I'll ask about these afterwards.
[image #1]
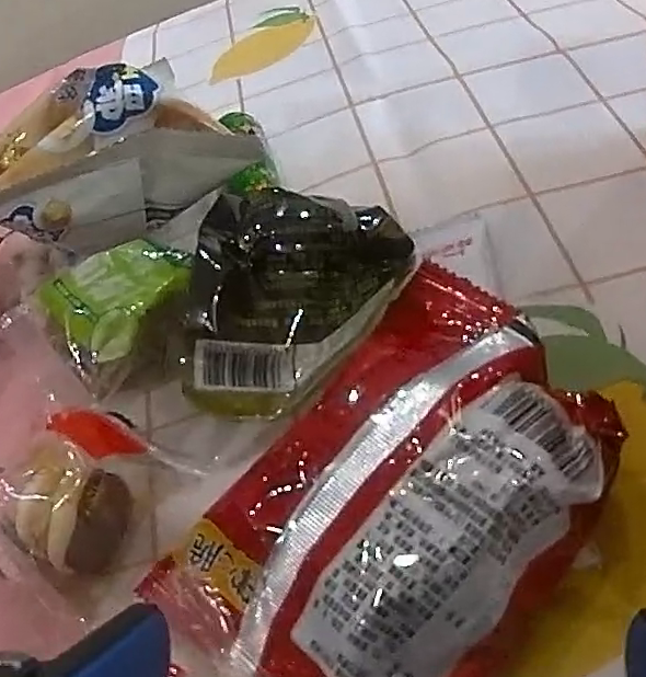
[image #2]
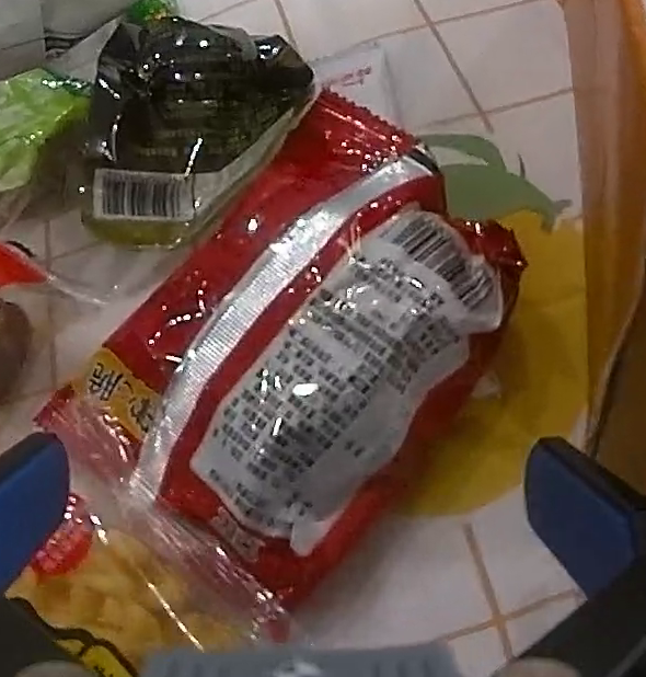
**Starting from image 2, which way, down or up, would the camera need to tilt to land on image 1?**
up

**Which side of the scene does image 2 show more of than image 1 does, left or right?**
right

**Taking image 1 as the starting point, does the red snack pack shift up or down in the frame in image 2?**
up

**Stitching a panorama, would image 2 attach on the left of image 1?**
no

